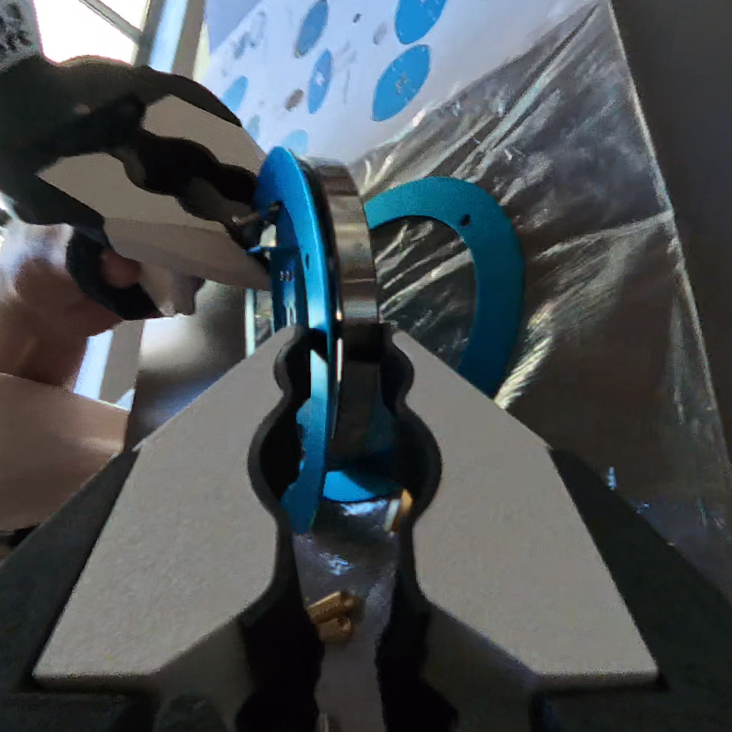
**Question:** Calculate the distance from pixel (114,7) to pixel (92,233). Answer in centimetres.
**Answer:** About 299.5 cm

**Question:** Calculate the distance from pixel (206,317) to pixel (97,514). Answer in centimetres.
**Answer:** About 24.8 cm

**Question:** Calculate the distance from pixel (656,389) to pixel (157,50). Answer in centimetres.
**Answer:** About 297.1 cm

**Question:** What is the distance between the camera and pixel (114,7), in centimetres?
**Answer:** About 262.7 cm

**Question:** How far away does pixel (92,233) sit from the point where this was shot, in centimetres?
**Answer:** About 21.9 cm

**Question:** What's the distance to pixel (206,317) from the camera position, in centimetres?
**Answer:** About 32.0 cm

